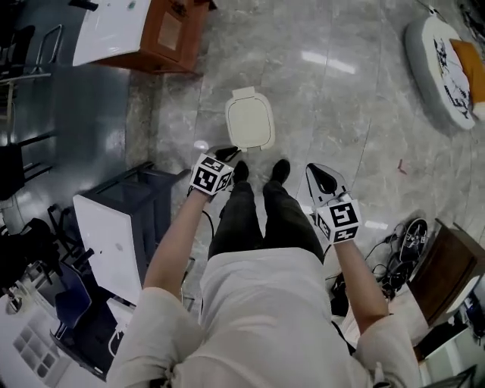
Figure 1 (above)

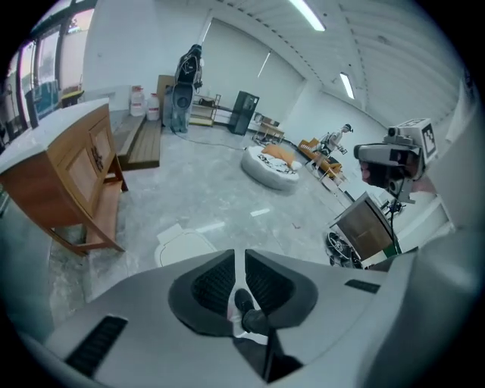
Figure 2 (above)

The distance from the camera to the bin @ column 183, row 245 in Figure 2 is 38 centimeters.
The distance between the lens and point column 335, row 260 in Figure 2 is 107 centimeters.
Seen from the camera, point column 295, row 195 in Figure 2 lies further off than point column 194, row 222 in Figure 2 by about 87 centimeters.
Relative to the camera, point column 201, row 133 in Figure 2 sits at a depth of 208 centimeters.
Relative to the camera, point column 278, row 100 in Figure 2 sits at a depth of 305 centimeters.
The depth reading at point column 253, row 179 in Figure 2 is 160 centimeters.
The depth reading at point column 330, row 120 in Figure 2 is 318 centimeters.
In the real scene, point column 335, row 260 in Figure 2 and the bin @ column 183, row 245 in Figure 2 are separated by 167 centimeters, point to point.
